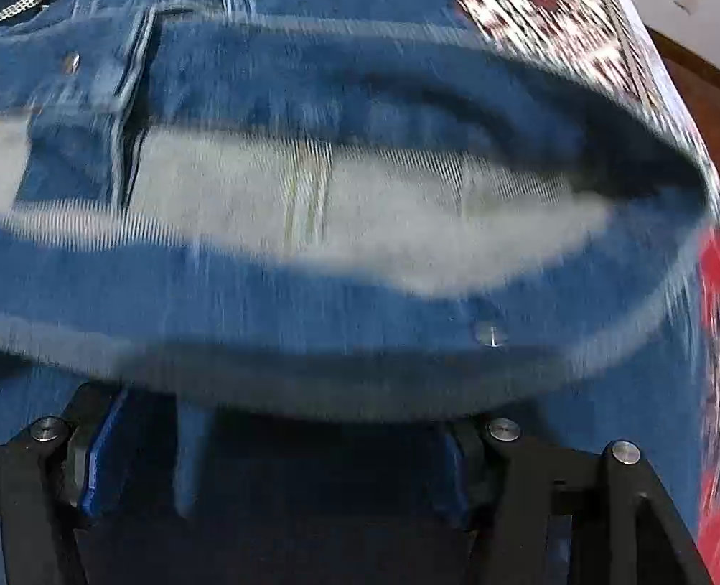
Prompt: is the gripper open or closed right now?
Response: the gripper is open, with its two sides spread apart.

Prompt: The spot at [285, 82] or the surface at [53, 387], which one's closer? Answer in a sentence.
Response: Out of the surface at [53, 387] and the spot at [285, 82], closest to the camera is the surface at [53, 387].

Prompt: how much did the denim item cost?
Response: can't tell from the photo

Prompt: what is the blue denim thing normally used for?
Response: wearing as clothing

